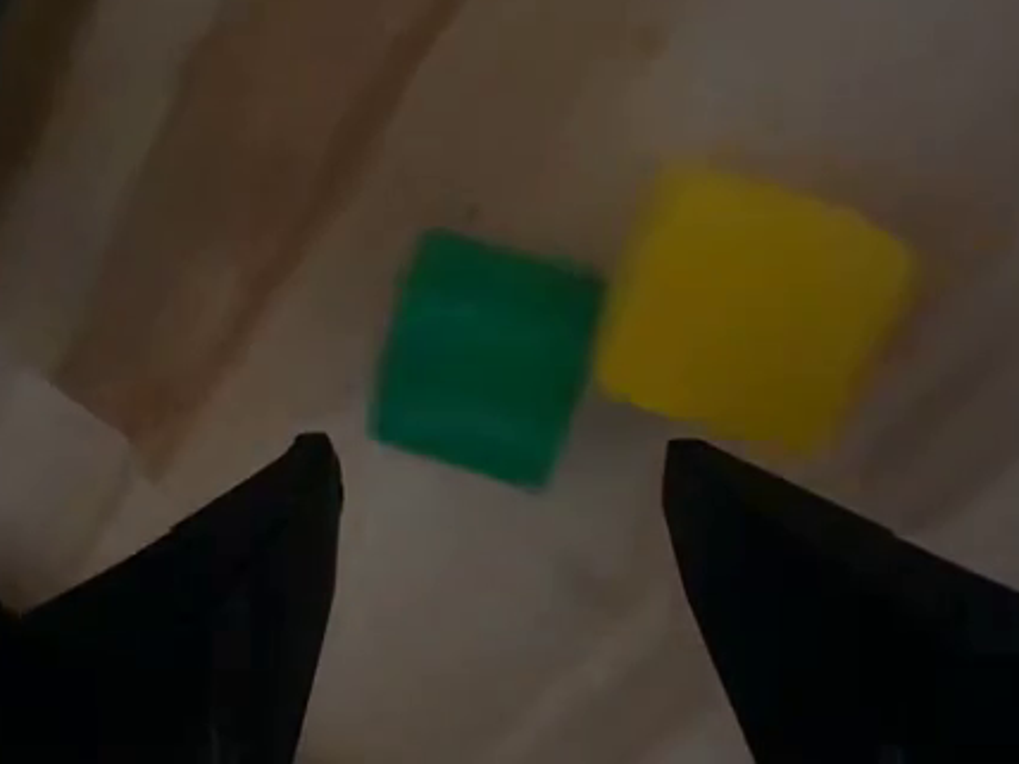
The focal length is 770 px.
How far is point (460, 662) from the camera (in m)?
0.151
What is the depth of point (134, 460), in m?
0.150
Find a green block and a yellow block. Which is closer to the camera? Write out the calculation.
Green block: pixel (484, 355), depth ~ 11.1 cm
Yellow block: pixel (753, 305), depth ~ 9.0 cm
Depths: 9.0 < 11.1
Closer: yellow block
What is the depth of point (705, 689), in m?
0.142
